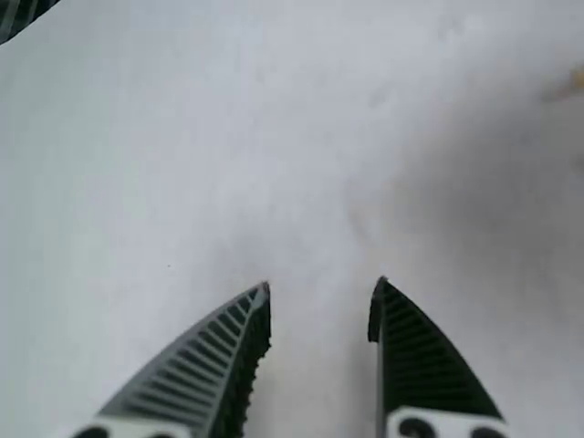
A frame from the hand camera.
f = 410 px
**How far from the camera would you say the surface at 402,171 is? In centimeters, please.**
15.9

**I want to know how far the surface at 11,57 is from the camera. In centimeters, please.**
40.4

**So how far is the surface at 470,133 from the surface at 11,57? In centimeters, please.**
44.3

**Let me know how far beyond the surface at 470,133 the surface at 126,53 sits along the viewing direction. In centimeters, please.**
14.8

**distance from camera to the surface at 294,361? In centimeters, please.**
15.3

